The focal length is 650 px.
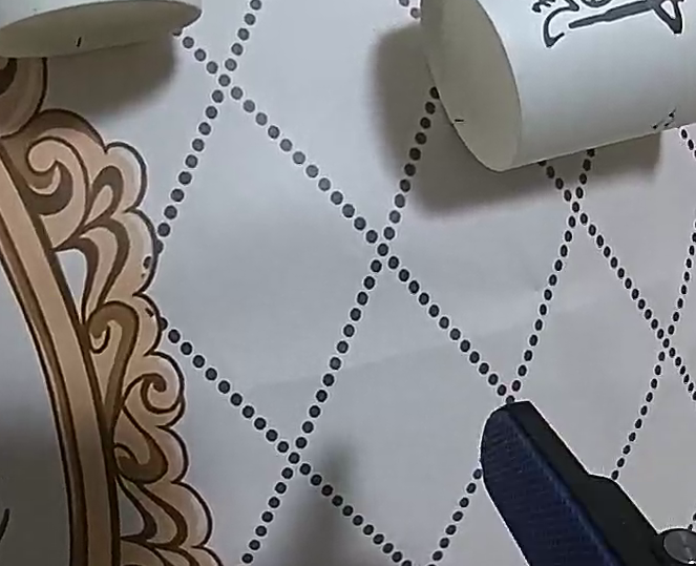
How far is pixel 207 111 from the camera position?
160 millimetres

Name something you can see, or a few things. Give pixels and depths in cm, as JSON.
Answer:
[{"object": "round table", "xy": [428, 347], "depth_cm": 18.3}]

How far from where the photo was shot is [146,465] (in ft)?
0.54

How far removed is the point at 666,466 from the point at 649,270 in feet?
0.25

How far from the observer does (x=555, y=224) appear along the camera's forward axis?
0.626 feet

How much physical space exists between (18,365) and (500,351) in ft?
0.45

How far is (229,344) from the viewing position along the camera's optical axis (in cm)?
16.8

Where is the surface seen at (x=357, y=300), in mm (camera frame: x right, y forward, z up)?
(3, 176, -5)

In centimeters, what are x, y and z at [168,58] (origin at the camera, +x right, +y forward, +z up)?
(-4.5, 15.6, 5.8)

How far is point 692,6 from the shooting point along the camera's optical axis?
0.433ft

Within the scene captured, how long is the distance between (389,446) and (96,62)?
133 mm

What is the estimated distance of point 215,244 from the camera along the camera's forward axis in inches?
6.45

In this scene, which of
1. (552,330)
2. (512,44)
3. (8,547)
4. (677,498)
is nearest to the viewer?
(512,44)

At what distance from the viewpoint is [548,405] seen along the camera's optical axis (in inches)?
7.77

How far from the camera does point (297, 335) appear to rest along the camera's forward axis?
0.565ft

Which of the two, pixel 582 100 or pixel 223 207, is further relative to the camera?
pixel 223 207

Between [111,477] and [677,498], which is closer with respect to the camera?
[111,477]

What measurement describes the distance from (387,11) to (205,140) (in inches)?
2.50
